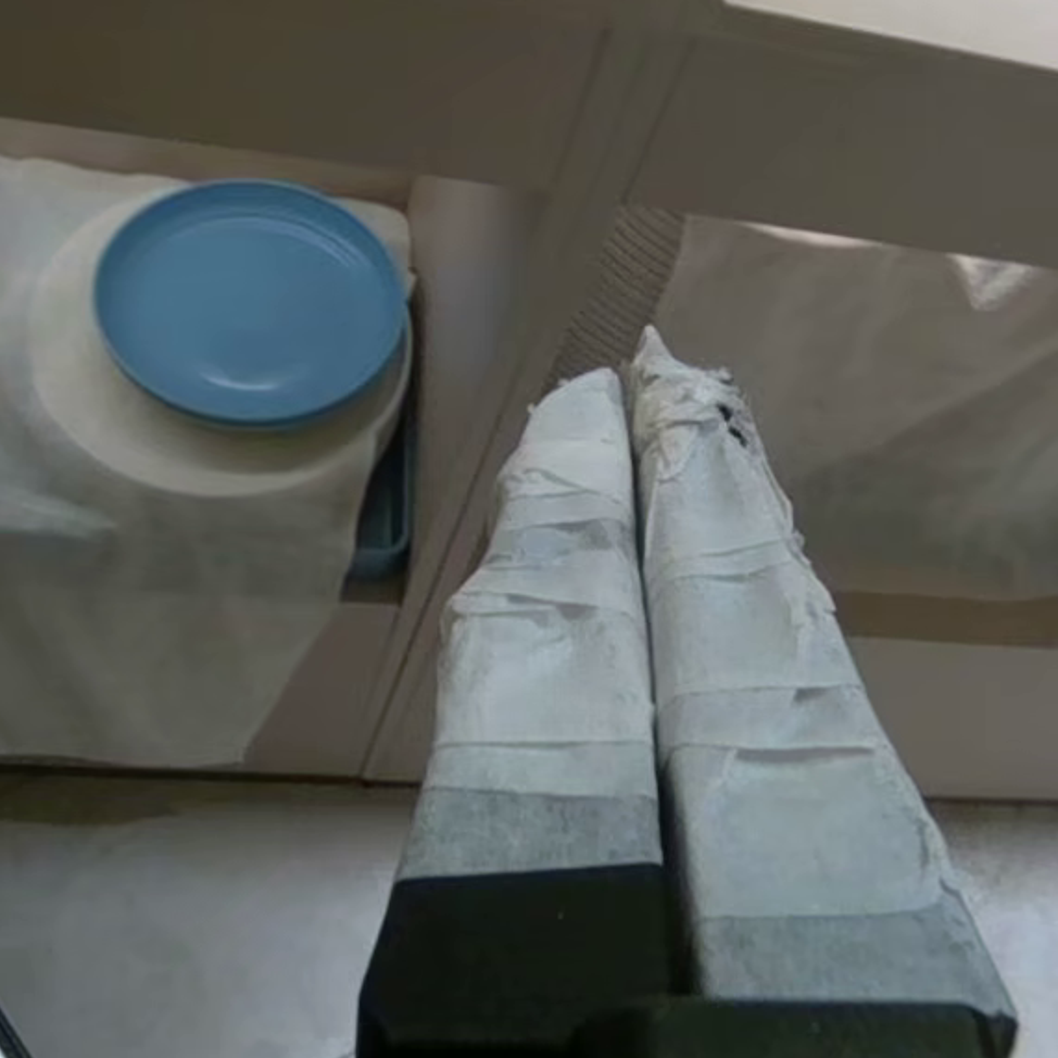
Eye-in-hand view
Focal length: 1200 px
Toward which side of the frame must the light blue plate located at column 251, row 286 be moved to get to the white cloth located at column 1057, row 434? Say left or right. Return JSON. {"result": "right"}
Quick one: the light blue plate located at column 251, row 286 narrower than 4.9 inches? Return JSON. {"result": false}
